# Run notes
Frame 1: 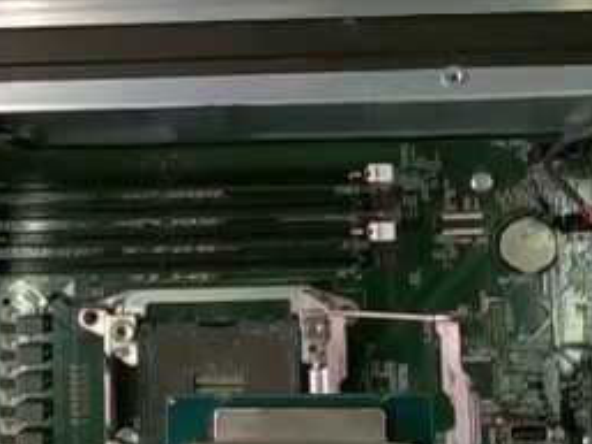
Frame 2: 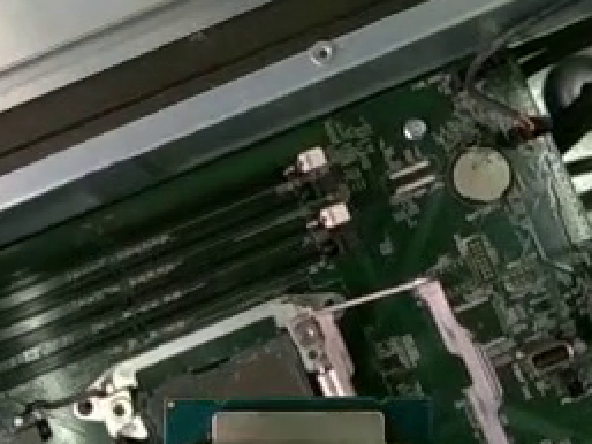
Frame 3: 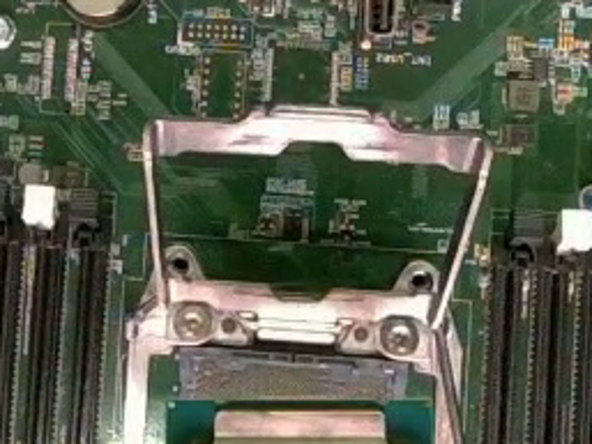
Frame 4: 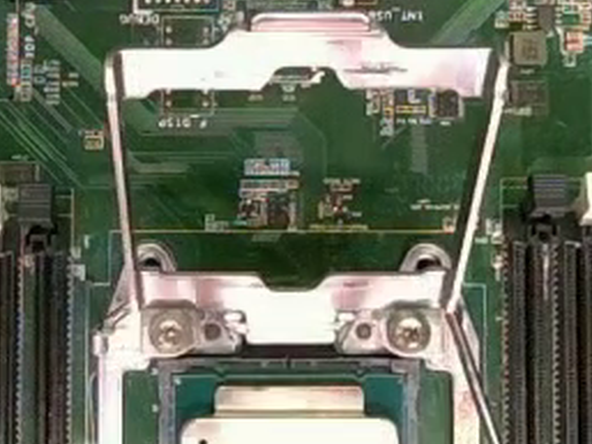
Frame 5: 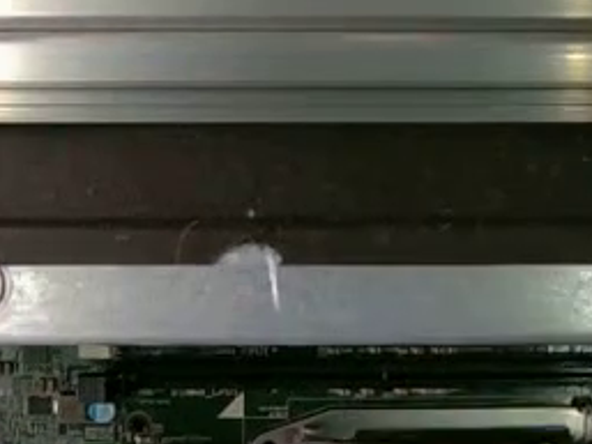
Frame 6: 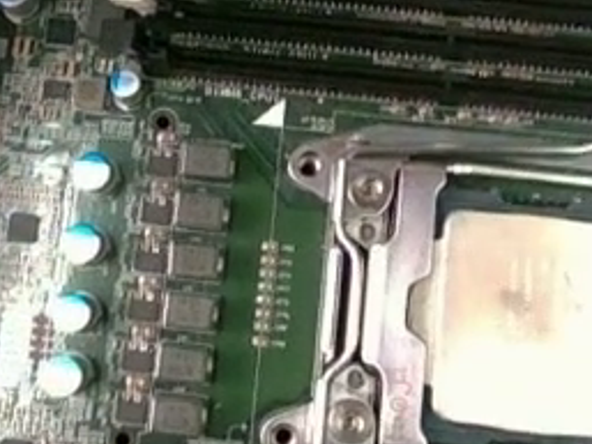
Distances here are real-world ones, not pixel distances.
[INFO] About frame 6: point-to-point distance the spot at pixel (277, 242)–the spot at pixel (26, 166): 0.056 m.
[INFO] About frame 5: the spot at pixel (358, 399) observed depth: 0.230 m.
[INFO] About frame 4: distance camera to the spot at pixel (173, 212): 0.184 m.
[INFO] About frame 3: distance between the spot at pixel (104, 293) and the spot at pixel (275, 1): 0.079 m.
